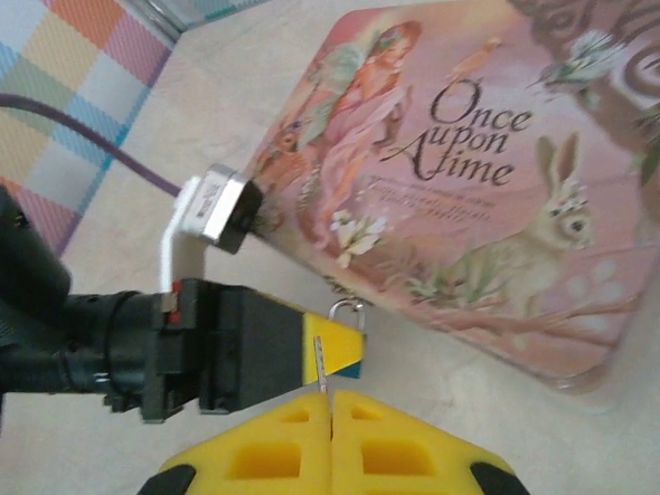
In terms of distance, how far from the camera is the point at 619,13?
0.641ft

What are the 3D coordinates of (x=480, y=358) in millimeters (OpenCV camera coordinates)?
(86, 63, 251)

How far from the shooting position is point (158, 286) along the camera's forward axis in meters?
0.469

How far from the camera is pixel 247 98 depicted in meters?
0.529

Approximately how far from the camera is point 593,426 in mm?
209

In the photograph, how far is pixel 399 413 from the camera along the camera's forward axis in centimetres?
8.0

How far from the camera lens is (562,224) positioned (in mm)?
179

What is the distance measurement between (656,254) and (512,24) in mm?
139

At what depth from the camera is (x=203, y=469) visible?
0.063 metres

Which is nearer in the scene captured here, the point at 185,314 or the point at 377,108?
the point at 185,314

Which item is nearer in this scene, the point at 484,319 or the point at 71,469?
the point at 484,319

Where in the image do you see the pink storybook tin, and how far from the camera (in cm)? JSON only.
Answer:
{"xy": [497, 193], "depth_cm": 20.0}

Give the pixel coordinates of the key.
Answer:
(320, 363)

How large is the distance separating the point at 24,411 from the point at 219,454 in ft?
1.983

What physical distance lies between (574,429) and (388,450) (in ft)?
0.611

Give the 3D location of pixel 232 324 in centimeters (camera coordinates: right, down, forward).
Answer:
(-5.0, 3.9, 22.3)

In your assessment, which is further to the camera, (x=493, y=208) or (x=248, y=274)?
(x=248, y=274)

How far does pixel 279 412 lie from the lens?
0.265ft

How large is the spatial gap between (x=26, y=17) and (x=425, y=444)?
32.99 inches
